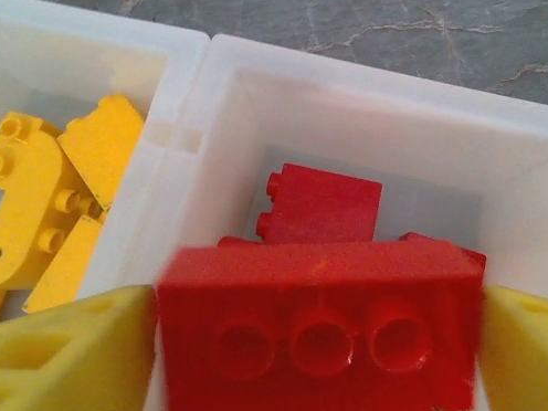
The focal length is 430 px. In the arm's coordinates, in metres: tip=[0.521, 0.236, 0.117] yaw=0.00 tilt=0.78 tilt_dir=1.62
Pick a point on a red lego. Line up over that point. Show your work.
Red lego: pixel (322, 206)
Going straight down, the gripper lands at: (316, 306)
Offset right in the picture ≈ -0.001 m
Offset up in the picture ≈ 0.034 m
Picture right, in the arm's axes = (cos(yaw), sin(yaw)) = (cos(0.00), sin(0.00)) = (1.000, 0.000)
Picture up, in the arm's axes = (-sin(yaw), cos(yaw)) = (0.000, 1.000)
Move = offset right × picture right + offset up × picture up = -0.001 × (1.000, 0.000) + 0.034 × (0.000, 1.000) = (-0.001, 0.034) m
Target = tip + move = (0.521, 0.236) + (-0.001, 0.034) = (0.520, 0.270) m
Distance to move = √((-0.001)² + 0.034²) = 0.034 m
Lined up already (within 0.02 m)? 0.034 ≥ 0.02, so no
